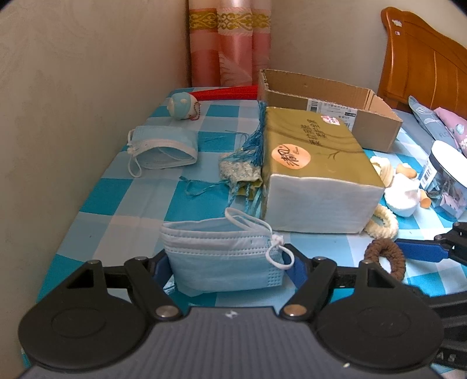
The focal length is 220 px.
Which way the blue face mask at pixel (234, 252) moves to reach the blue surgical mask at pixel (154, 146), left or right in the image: left.
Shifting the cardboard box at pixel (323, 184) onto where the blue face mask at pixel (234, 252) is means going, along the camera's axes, 6 cm to the left, 4 cm down and 2 cm back.
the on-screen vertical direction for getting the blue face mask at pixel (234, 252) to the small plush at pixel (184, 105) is up
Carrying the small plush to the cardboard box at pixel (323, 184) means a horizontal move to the right in the frame.
